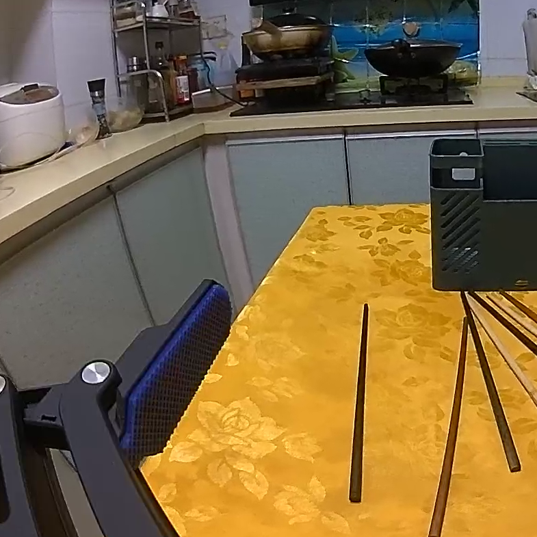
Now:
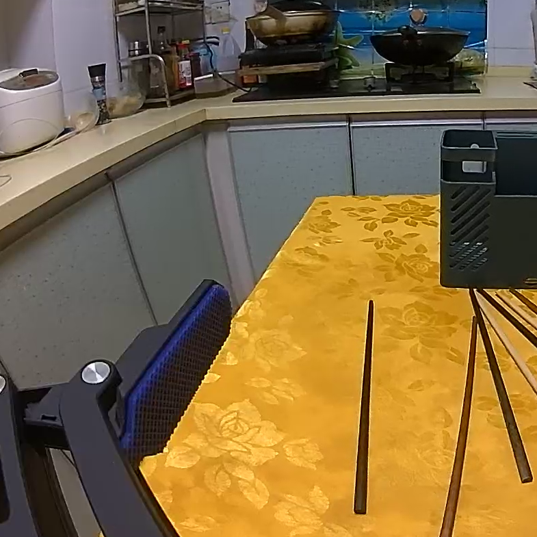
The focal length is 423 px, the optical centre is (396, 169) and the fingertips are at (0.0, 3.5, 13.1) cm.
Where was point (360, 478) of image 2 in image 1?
[355, 469]
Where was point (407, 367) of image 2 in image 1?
[402, 365]
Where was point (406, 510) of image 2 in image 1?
[402, 498]
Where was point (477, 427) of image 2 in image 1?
[468, 420]
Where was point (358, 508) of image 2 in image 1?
[353, 497]
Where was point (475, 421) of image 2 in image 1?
[466, 414]
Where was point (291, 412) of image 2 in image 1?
[291, 408]
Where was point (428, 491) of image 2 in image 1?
[422, 480]
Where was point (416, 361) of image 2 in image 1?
[410, 360]
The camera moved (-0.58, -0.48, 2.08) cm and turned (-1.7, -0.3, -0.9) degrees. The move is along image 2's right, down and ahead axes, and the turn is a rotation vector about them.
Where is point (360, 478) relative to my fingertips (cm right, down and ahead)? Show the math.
In image 1: (355, 469)
Lens distortion: too large to triangulate
Estimated depth ≈ 23.0 cm
Right of the camera ≈ -2.5 cm
Down from the camera ≈ 21.0 cm
From the fingertips = (right, down, depth) - fingertips = (-2.5, 21.0, 23.0) - (0.0, 3.5, 13.1) = (-2.5, 17.5, 9.9) cm
Would closing now pinch that exact spot? no
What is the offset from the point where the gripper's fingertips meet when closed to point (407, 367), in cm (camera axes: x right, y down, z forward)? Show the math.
In image 1: (402, 365)
Lens distortion: large, but it has little effect on this depth
Without the rotation = (402, 365) rotated by (1.7, 0.3, 0.9) degrees = (401, 350)
Shift in y = 350 - 367 = -17 px
Pixels from centre = 350 - 169 = 181 px
Depth = (focal length * move down - pixels from centre * move ahead) / shift = (423 * (-0.48) - 181 * 2.08) / (-17) = (-203.04 - 376.48) / (-17) = -579.52 / (-17) = 34.1 cm
Right of the camera ≈ 0.9 cm
Down from the camera ≈ 17.3 cm
From the fingertips = (right, down, depth) - fingertips = (0.9, 17.3, 34.1) - (0.0, 3.5, 13.1) = (0.9, 13.8, 21.0) cm
Would closing now pinch that exact spot? no
